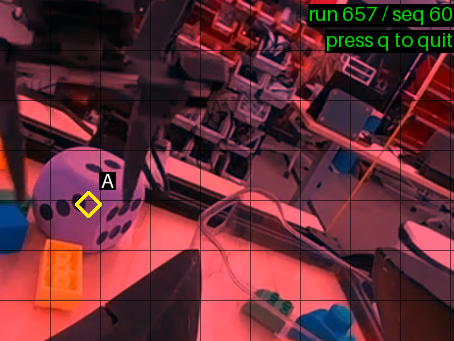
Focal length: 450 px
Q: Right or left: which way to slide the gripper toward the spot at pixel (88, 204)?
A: left
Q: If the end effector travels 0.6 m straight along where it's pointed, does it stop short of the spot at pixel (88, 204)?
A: No
